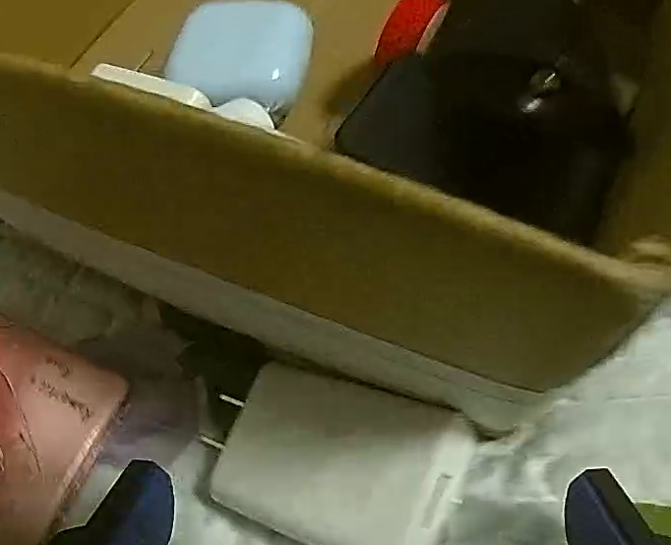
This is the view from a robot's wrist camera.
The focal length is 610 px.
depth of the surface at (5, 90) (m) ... 0.08
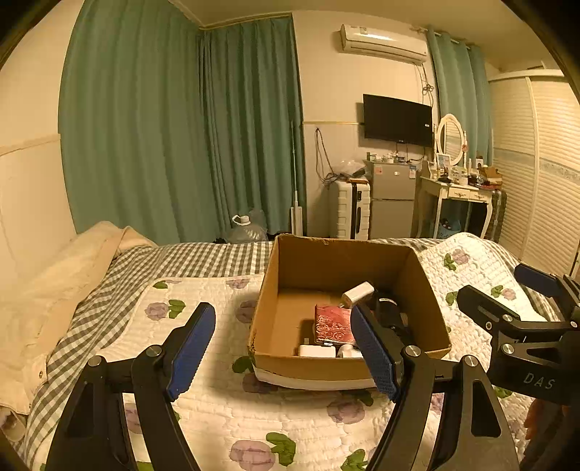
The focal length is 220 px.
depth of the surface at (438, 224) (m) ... 1.64
